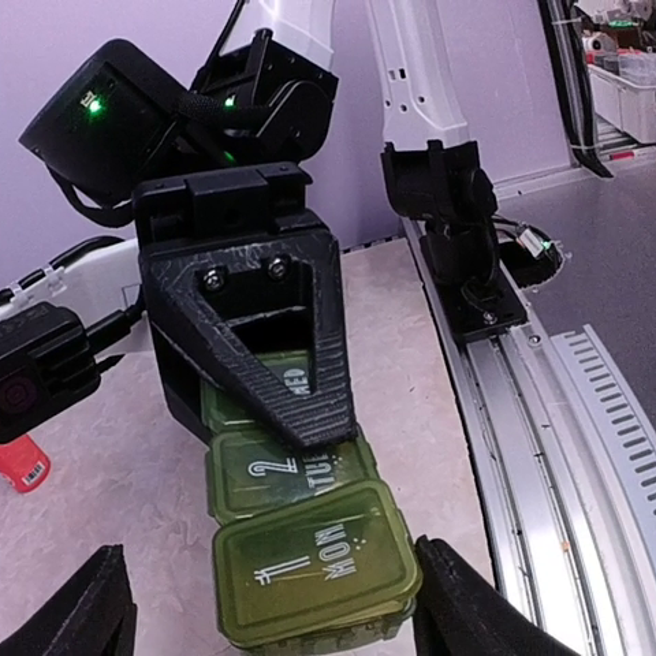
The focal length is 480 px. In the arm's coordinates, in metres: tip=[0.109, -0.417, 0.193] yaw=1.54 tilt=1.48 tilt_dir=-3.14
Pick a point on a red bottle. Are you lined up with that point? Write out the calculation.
Red bottle: at (22, 463)
Spot straight below the gripper: (271, 567)
Offset right in the picture: about -0.326 m
Offset up in the picture: about 0.250 m
Picture right, in the arm's axes = (cos(yaw), sin(yaw)) = (cos(1.54), sin(1.54)) = (0.031, 1.000)
Picture up, in the arm's axes = (-sin(yaw), cos(yaw)) = (-1.000, 0.031)
Move = offset right * picture right + offset up * picture up = -0.326 * (0.031, 1.000) + 0.250 * (-1.000, 0.031) = (-0.260, -0.318) m
Goal = tip + move = (0.109, -0.417) + (-0.260, -0.318) = (-0.151, -0.735) m
Distance to move = sqrt((-0.260)^2 + (-0.318)^2) = 0.411 m
Lined up (within 0.02 m)? 0.411 >= 0.02, so no
